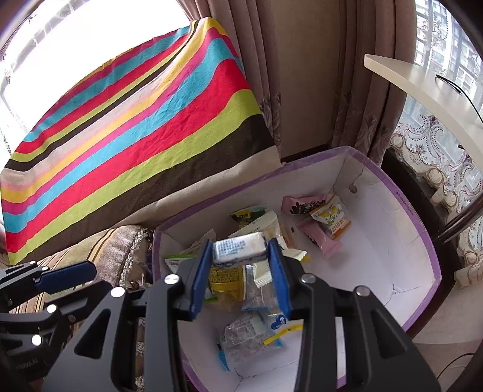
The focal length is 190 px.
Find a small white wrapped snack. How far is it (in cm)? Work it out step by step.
Position in the image: (238, 249)
Endpoints: (213, 257), (267, 245)
Size in the image = √((267 − 213)² + (257 − 245)²) = 55 px
True size ≈ 3.3 cm
Depth = focal length × true size / size in the image = 190 × 3.3 / 55 = 11.4 cm
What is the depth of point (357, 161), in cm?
23.3
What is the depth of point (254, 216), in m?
0.26
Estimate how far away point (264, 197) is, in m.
0.26
